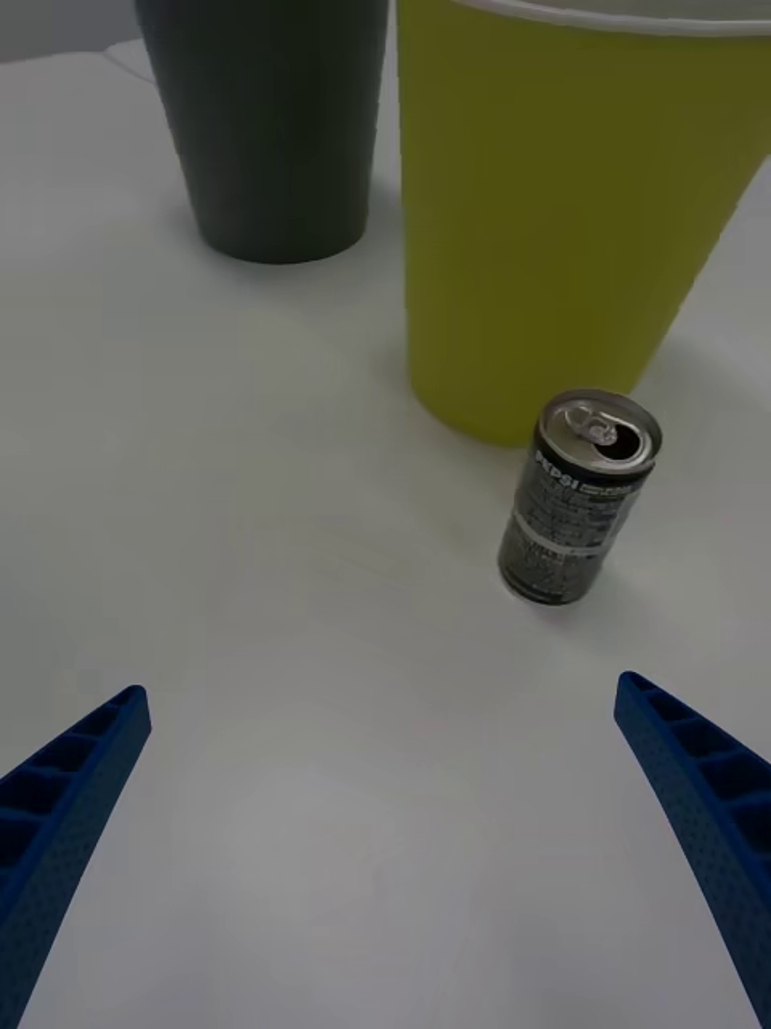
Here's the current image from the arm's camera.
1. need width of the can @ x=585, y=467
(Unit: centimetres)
~4.8 centimetres
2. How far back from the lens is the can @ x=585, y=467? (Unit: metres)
~0.256 metres
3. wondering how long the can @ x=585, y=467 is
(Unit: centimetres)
~10.9 centimetres
